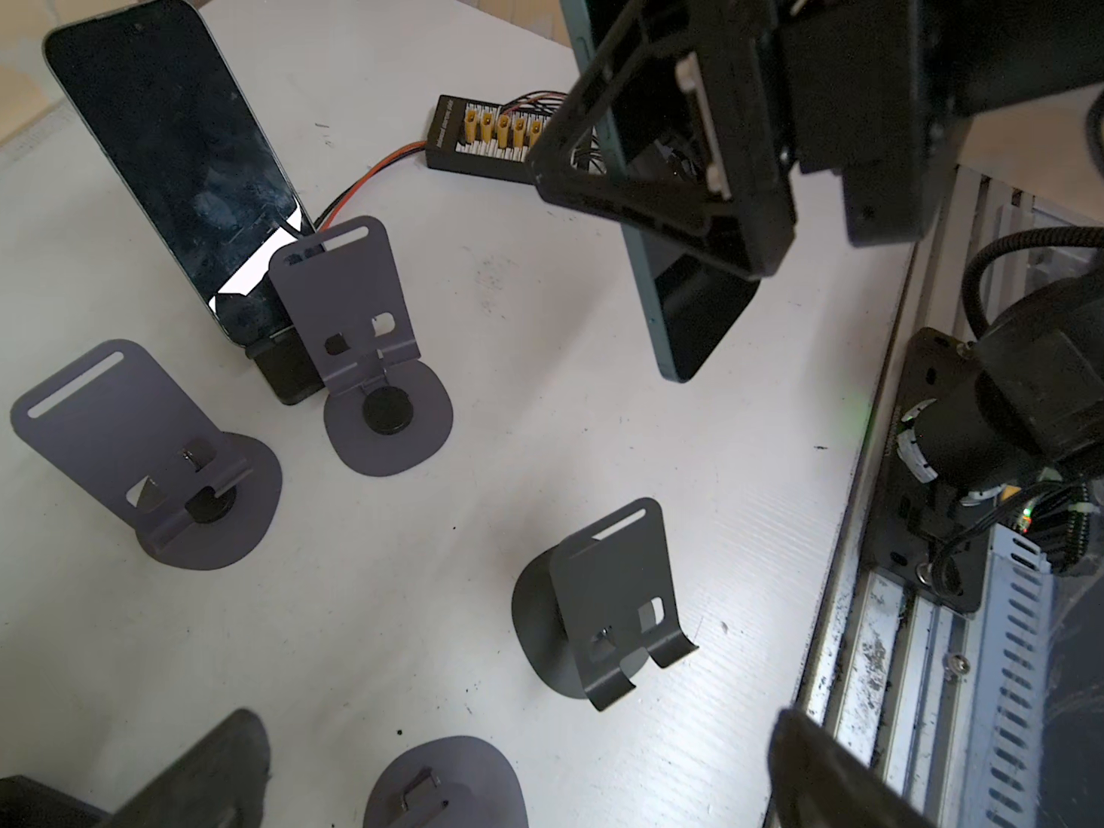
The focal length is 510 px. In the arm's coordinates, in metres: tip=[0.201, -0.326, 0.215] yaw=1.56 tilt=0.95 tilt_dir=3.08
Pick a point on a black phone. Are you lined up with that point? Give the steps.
Black phone: pixel (138, 64)
Where the gripper would land if lowered straight down: (493, 730)
Error right in the image ≈ -0.177 m
Error up in the image ≈ 0.261 m
Image right, in the arm's axes = (cos(yaw), sin(yaw)) = (cos(1.56), sin(1.56)) = (0.011, 1.000)
Image up, in the arm's axes = (-sin(yaw), cos(yaw)) = (-1.000, 0.011)
Move = error right × image right + error up × image up = -0.177 × (0.011, 1.000) + 0.261 × (-1.000, 0.011) = (-0.263, -0.174) m
Target = tip + move = (0.201, -0.326) + (-0.263, -0.174) = (-0.062, -0.500) m
Distance to move = √((-0.263)² + (-0.174)²) = 0.315 m
Lined up (within 0.02 m)? 0.315 ≥ 0.02, so no
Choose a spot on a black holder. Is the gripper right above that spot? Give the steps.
Black holder: pixel (444, 823)
Where the gripper would land if lowered straight down: (493, 730)
Error right in the image ≈ -0.020 m
Error up in the image ≈ -0.027 m
Image right, in the arm's axes = (cos(yaw), sin(yaw)) = (cos(1.56), sin(1.56)) = (0.011, 1.000)
Image up, in the arm's axes = (-sin(yaw), cos(yaw)) = (-1.000, 0.011)
Move = error right × image right + error up × image up = -0.020 × (0.011, 1.000) + (-0.027) × (-1.000, 0.011) = (0.027, -0.020) m
Target = tip + move = (0.201, -0.326) + (0.027, -0.020) = (0.228, -0.346) m
Distance to move = √(0.027² + (-0.020)²) = 0.034 m
Lined up (within 0.02 m)? 0.034 ≥ 0.02, so no
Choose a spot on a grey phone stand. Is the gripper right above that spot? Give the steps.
Grey phone stand: pixel (188, 481)
Where the gripper would land if lowered straight down: (493, 730)
Error right in the image ≈ -0.160 m
Error up in the image ≈ 0.107 m
Image right, in the arm's axes = (cos(yaw), sin(yaw)) = (cos(1.56), sin(1.56)) = (0.011, 1.000)
Image up, in the arm's axes = (-sin(yaw), cos(yaw)) = (-1.000, 0.011)
Move = error right × image right + error up × image up = -0.160 × (0.011, 1.000) + 0.107 × (-1.000, 0.011) = (-0.109, -0.159) m
Target = tip + move = (0.201, -0.326) + (-0.109, -0.159) = (0.092, -0.485) m
Distance to move = √((-0.109)² + (-0.159)²) = 0.193 m
Lined up (within 0.02 m)? 0.193 ≥ 0.02, so no
